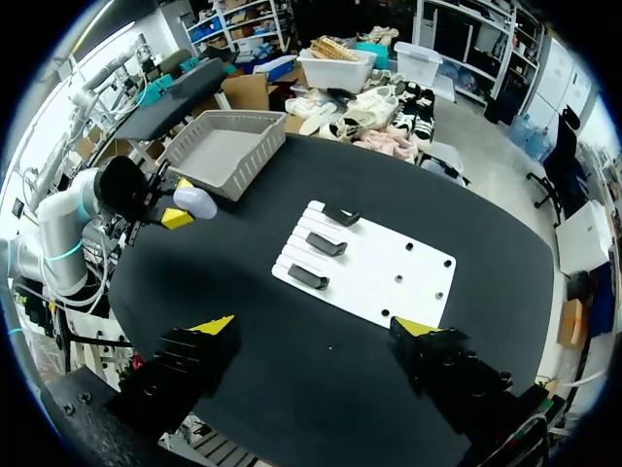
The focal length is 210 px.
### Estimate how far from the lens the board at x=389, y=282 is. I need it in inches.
about 12.4 in

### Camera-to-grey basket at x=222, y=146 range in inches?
about 20.4 in

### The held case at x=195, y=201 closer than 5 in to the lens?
no

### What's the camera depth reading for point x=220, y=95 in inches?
about 40.5 in

